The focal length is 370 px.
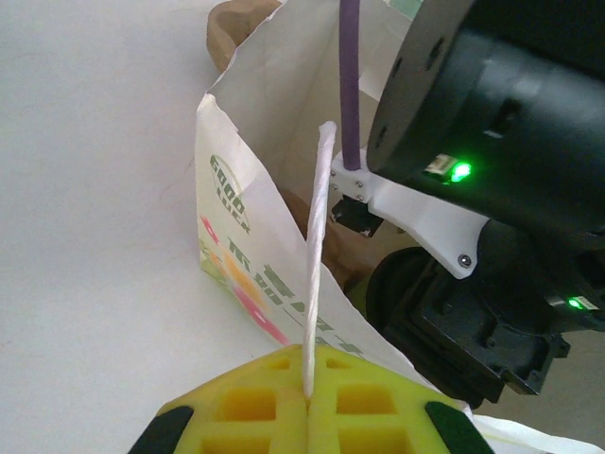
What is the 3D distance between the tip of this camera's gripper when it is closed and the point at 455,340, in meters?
0.092

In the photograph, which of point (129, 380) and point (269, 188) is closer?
point (269, 188)

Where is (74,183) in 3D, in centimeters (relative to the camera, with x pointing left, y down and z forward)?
(23.2, -4.3, 37.4)

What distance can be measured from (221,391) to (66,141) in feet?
1.356

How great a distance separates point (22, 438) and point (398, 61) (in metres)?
0.376

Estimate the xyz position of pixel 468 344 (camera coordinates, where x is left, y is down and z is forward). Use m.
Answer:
(-0.071, 0.051, 0.159)

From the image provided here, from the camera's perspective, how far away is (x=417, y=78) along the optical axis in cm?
8.4

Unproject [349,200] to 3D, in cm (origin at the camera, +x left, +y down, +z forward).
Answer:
(-2.3, -1.3, 18.6)

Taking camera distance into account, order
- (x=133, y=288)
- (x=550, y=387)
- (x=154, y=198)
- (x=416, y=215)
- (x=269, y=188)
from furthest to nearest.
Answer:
(x=550, y=387)
(x=154, y=198)
(x=133, y=288)
(x=416, y=215)
(x=269, y=188)

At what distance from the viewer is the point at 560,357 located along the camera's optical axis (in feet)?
0.546

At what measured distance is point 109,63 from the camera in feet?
1.429

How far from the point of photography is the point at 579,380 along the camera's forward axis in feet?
1.411

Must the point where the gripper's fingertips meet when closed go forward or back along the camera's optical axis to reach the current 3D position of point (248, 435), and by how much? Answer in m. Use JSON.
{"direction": "back", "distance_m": 0.034}

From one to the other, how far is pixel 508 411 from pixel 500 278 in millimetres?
329

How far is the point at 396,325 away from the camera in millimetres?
183

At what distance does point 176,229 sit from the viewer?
15.09 inches

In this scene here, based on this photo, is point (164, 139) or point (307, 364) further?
point (164, 139)

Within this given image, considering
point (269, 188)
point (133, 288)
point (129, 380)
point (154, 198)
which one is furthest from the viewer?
point (154, 198)

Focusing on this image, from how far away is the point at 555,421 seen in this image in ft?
1.324

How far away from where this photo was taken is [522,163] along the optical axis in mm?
76

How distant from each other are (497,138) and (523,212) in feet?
0.081

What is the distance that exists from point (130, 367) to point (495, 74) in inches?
13.99

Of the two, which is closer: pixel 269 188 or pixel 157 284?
pixel 269 188

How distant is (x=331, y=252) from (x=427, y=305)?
0.778 feet

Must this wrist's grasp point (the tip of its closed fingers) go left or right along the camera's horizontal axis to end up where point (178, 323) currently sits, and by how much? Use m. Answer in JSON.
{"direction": "left", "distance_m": 0.120}

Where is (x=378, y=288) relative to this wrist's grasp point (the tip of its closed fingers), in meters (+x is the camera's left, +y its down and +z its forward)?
(-0.051, 0.009, 0.167)

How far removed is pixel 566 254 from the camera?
126 mm
